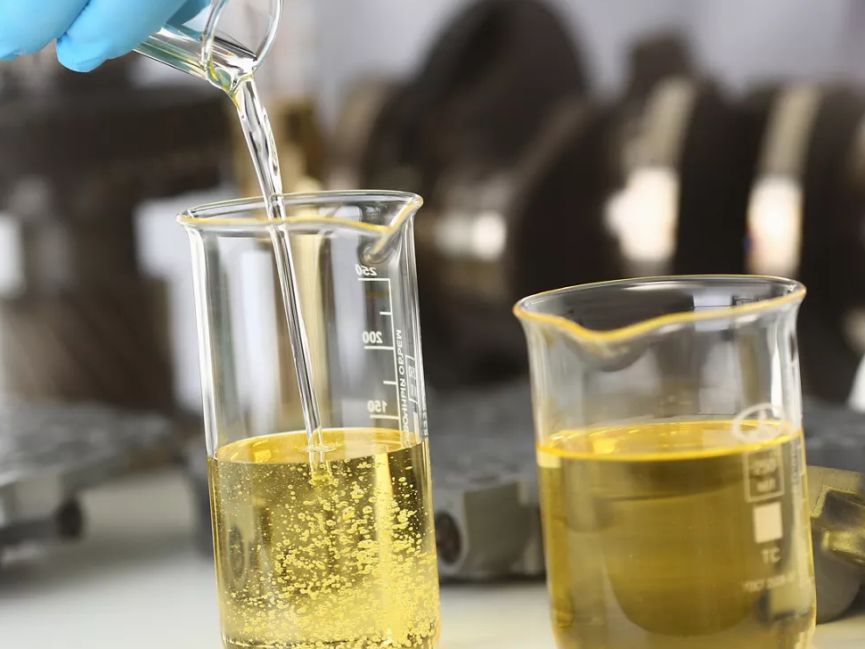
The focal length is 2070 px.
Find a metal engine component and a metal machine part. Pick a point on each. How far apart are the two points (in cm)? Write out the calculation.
Metal engine component: pixel (73, 213), depth: about 86.1 cm
Metal machine part: pixel (461, 151), depth: about 93.8 cm
Offset across the image: about 17.0 cm
Depth offset = 93.8 - 86.1 = 7.7 cm
Total distance = sqrt(offset across the image^2 + depth offset^2) = sqrt(17.0^2 + 7.7^2) = 18.7 cm
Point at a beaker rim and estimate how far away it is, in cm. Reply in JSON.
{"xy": [668, 319], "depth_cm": 54.3}
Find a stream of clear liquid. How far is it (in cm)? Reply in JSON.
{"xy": [281, 245], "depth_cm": 58.5}
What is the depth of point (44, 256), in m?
0.873
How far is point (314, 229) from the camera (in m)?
0.583
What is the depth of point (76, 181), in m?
0.838
